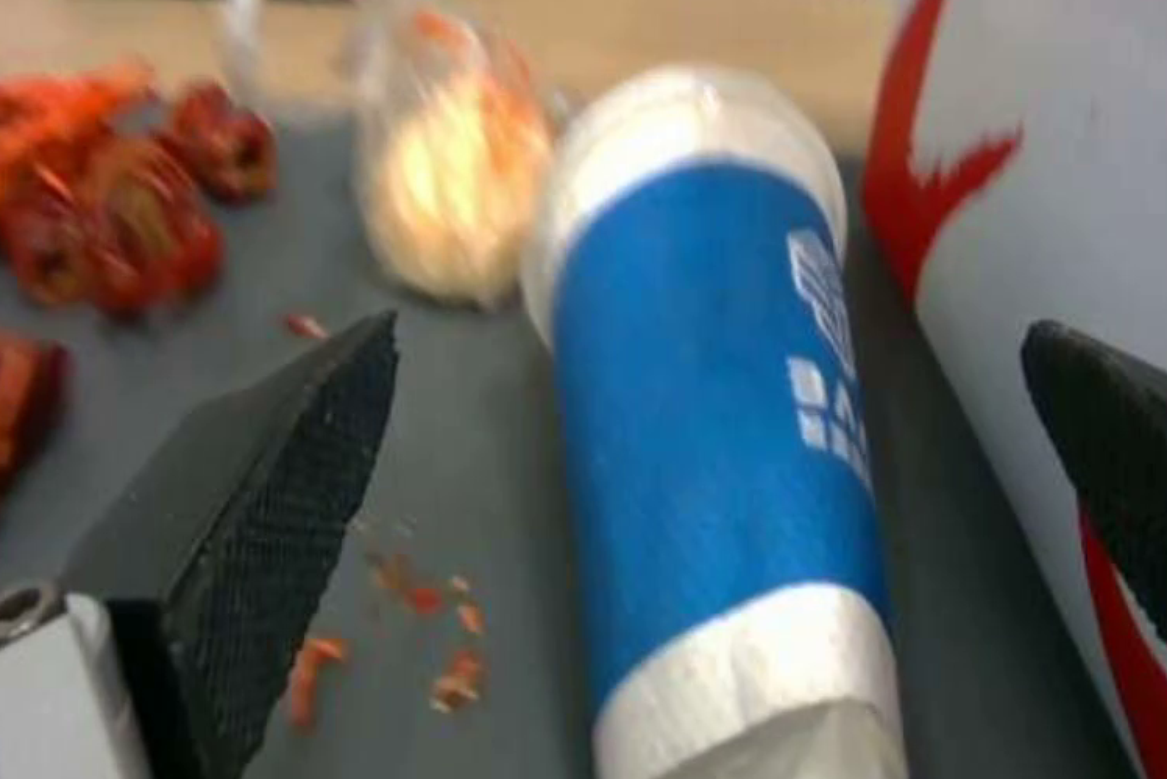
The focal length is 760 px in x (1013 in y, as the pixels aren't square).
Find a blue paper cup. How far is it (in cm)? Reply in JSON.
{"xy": [721, 428], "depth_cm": 14.9}
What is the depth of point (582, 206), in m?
0.19
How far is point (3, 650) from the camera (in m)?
0.07
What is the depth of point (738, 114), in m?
0.19
